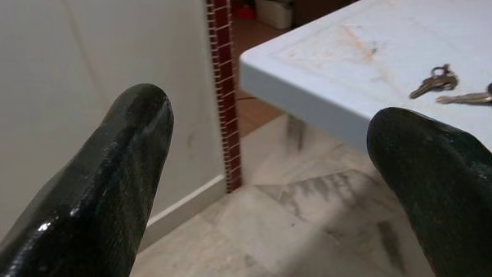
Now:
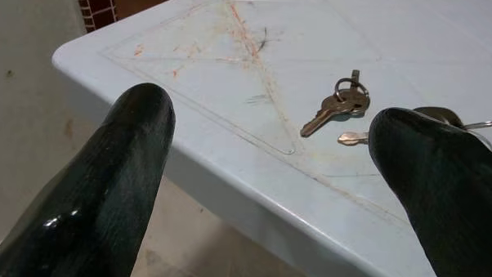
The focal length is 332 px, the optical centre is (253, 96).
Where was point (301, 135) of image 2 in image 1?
[410, 97]
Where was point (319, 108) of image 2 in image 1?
[421, 84]
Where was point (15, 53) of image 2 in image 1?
[165, 77]
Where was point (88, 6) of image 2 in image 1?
[216, 42]
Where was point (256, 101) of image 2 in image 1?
[376, 80]
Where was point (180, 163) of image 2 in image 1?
[332, 112]
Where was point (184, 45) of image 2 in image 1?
[320, 51]
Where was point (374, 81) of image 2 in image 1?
[461, 70]
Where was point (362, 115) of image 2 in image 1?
[453, 88]
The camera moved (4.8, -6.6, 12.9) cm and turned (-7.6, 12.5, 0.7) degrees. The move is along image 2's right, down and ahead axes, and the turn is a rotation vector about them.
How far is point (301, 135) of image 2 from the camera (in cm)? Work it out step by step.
In image 1: (410, 97)
Lens distortion: small
Corrected for the turn = (410, 97) rotated by (7.6, -12.5, -0.7) degrees = (329, 53)
Parallax in y = 53 − 135 = -82 px
Pixels from centre = 53 − 96 = -43 px
Depth = (focal length × move down − pixels from centre × move ahead) ÷ parallax = (332 × (-6.6) − (-43) × 12.9) ÷ (-82) = (-2191.2 − (-554.7)) ÷ (-82) = -1636.5 ÷ (-82) = 20.0 cm
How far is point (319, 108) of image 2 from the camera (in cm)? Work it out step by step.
In image 1: (421, 84)
Lens distortion: small
Corrected for the turn = (421, 84) rotated by (7.6, -12.5, -0.7) degrees = (339, 41)
Parallax in y = 41 − 108 = -67 px
Pixels from centre = 41 − 96 = -55 px
Depth = (focal length × move down − pixels from centre × move ahead) ÷ parallax = (332 × (-6.6) − (-55) × 12.9) ÷ (-67) = (-2191.2 − (-709.5)) ÷ (-67) = -1481.7 ÷ (-67) = 22.1 cm
